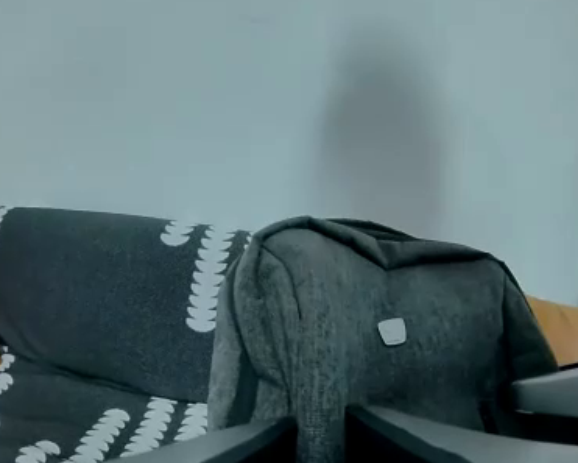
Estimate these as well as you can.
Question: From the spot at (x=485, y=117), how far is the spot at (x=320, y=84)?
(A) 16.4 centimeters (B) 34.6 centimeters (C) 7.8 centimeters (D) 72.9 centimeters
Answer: B

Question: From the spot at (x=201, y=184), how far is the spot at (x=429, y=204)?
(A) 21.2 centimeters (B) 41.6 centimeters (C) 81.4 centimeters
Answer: B

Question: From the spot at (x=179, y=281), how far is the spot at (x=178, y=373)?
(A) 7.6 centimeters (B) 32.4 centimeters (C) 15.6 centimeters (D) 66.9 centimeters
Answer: C

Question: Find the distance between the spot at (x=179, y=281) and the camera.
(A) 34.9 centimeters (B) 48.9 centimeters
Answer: A

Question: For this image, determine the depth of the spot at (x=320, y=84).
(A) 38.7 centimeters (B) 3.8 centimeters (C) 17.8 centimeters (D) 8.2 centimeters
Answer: A

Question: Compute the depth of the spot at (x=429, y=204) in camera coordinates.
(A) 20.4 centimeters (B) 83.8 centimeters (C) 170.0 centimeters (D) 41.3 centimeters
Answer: D

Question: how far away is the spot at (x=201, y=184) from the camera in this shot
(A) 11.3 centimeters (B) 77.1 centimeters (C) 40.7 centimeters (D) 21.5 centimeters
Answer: C

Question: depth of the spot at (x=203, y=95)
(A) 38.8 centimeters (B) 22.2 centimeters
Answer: A

